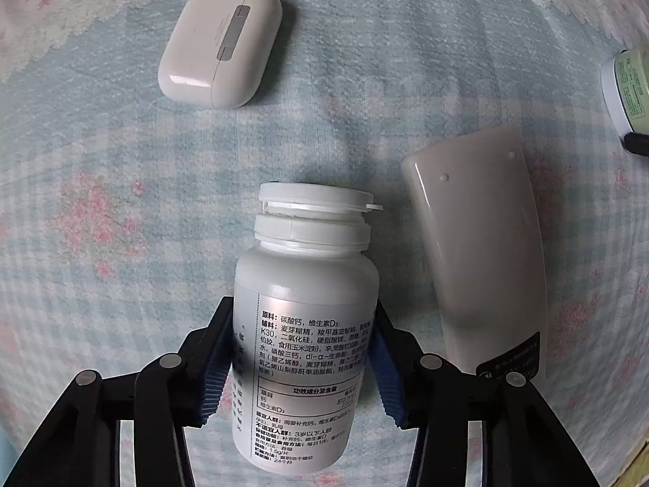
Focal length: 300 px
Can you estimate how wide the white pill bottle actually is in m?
about 0.042 meters

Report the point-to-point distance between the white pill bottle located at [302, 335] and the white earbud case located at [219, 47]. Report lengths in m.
about 0.095 meters

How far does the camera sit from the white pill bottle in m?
about 0.074 meters

